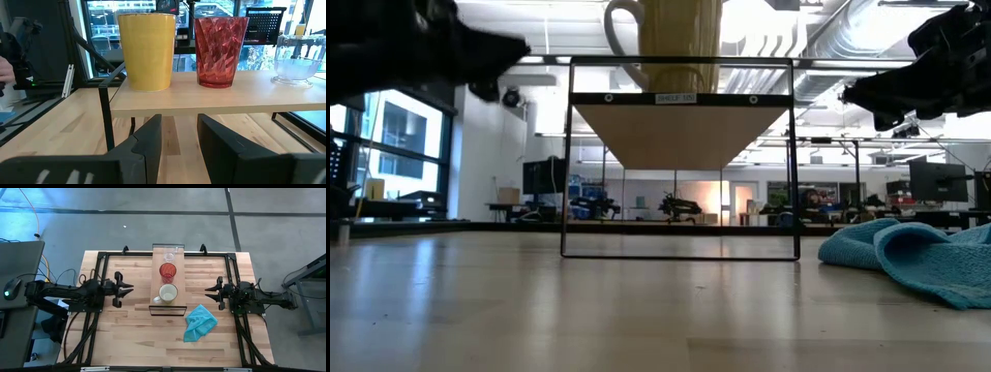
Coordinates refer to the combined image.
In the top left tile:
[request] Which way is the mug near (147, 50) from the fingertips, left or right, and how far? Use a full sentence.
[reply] Laterally, the mug near (147, 50) lies away from the gripper tips by 38mm to the left.
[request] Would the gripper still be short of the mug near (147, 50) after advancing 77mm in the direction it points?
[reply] yes
